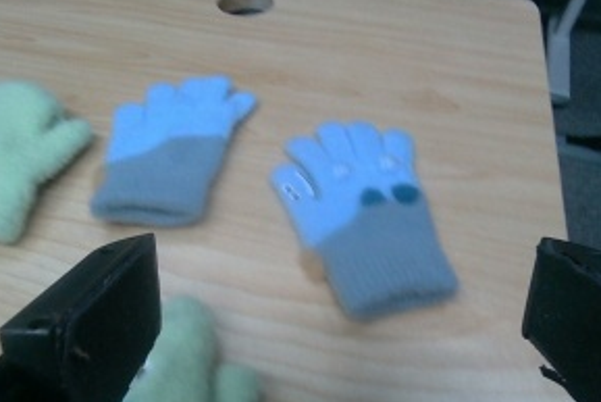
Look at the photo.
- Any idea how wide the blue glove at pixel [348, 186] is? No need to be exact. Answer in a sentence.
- The width of the blue glove at pixel [348, 186] is 7 cm.
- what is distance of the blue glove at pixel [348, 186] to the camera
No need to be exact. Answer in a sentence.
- The camera is separated from the blue glove at pixel [348, 186] by 25 cm.
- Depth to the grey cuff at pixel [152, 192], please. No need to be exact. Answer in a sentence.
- From the viewpoint of this photo, the grey cuff at pixel [152, 192] is 23 cm away.
